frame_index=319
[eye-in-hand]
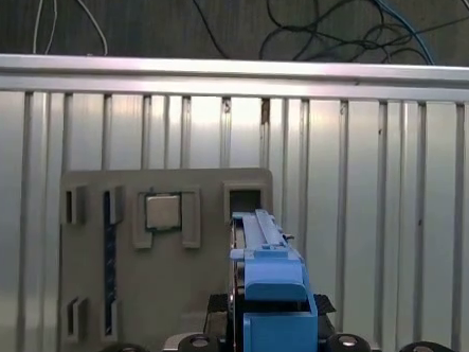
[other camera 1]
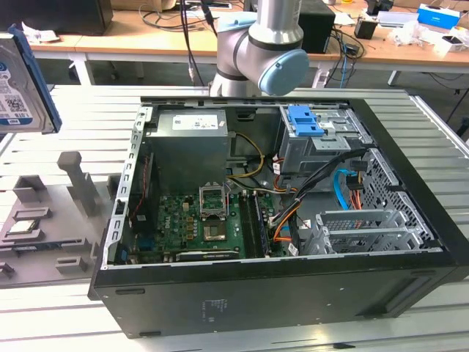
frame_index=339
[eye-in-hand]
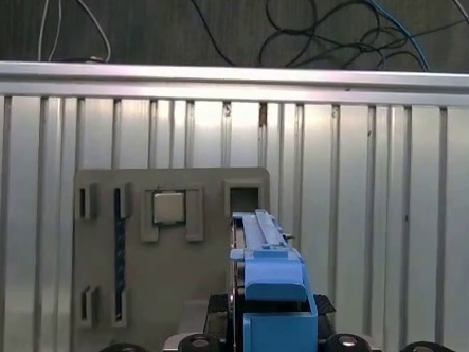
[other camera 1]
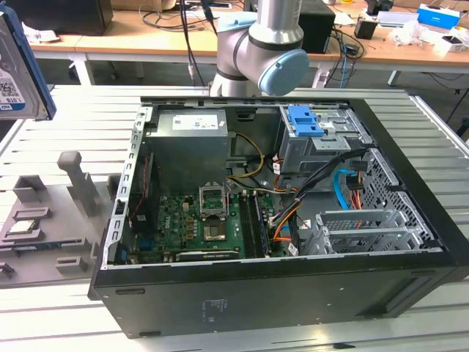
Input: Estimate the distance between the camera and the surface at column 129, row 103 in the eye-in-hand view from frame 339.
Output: 45.9 cm
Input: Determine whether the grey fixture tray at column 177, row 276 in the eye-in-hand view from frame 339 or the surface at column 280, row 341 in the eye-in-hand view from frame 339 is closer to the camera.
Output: the surface at column 280, row 341 in the eye-in-hand view from frame 339
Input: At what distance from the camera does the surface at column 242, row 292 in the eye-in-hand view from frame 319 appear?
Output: 12.8 cm
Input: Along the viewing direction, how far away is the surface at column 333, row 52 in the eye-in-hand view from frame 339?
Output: 128.9 cm
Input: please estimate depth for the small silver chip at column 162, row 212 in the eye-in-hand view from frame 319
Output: 40.9 cm
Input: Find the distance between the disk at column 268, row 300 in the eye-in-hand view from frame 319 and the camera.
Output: 12.5 cm
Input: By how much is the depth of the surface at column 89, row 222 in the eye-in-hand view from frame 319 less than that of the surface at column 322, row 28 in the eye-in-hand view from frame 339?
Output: 86.8 cm
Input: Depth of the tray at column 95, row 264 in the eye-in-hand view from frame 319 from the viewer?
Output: 42.0 cm
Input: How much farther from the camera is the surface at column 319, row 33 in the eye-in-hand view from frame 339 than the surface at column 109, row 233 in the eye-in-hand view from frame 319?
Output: 88.5 cm
